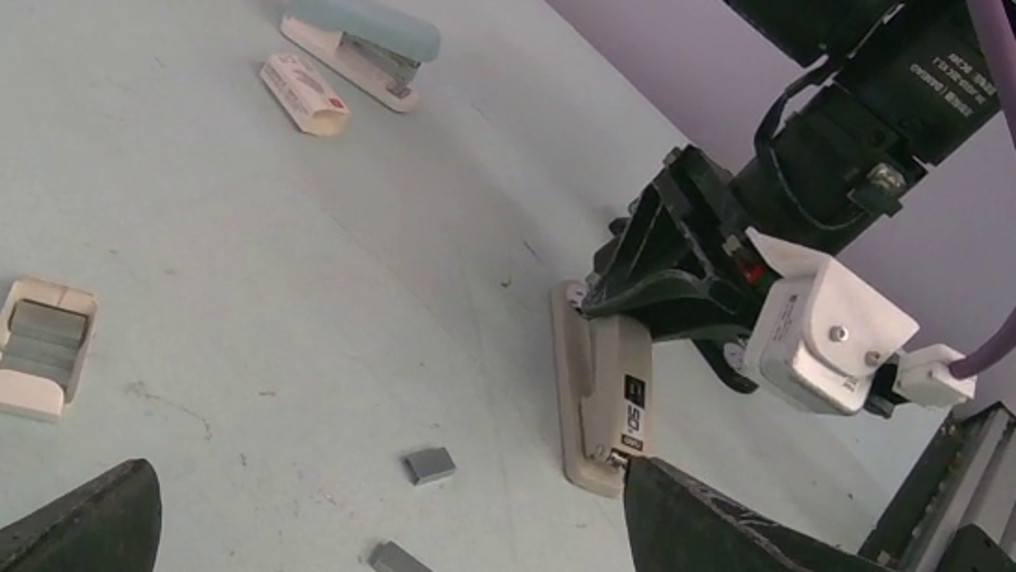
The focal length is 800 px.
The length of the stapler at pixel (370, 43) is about 0.094 m.
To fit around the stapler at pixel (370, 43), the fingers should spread 0.050 m.
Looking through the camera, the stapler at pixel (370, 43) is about 0.521 m away.
